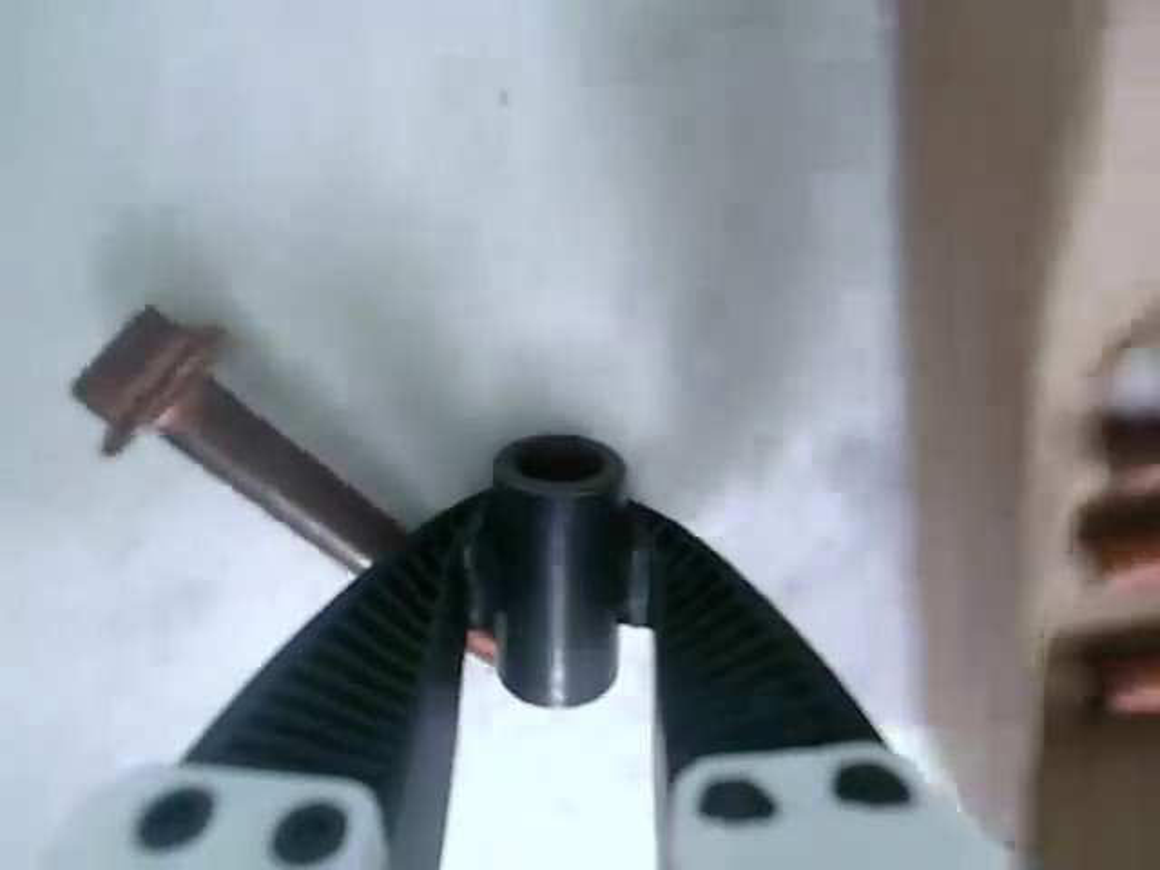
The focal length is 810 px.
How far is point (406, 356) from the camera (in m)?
0.12
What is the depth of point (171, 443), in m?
0.12
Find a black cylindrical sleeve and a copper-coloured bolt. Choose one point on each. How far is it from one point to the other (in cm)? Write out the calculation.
Black cylindrical sleeve: at (559, 600), depth ≈ 12.1 cm
Copper-coloured bolt: at (234, 446), depth ≈ 12.0 cm
Offset in the image plane ≈ 5.3 cm
Depth offset = 12.1 - 12.0 = 0.1 cm
Total distance = √(offset in the image plane² + depth offset²) = √(5.3² + 0.1²) = 5.3 cm
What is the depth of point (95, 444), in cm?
13.1
